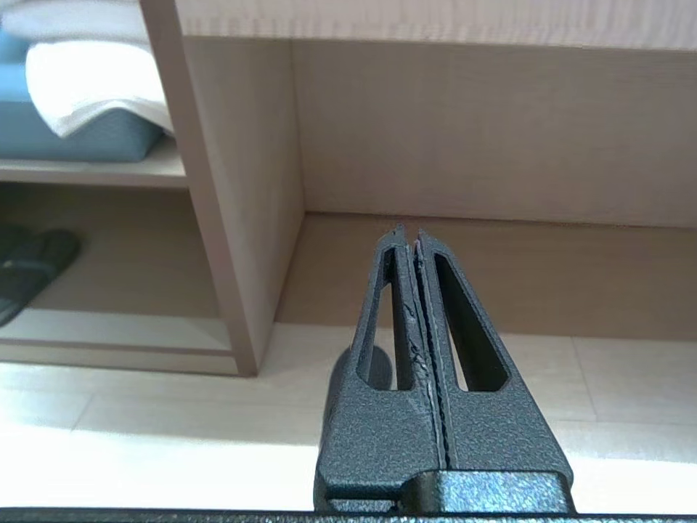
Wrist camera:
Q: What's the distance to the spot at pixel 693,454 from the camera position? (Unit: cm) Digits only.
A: 73.3
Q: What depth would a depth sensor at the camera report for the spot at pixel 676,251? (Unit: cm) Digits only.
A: 109.0
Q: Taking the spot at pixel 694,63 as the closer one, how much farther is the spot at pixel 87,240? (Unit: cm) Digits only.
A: 18.2
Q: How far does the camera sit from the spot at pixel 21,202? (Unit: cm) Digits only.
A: 117.8
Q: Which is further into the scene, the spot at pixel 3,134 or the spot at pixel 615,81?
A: spot at pixel 615,81
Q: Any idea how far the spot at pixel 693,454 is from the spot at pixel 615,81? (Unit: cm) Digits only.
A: 72.9
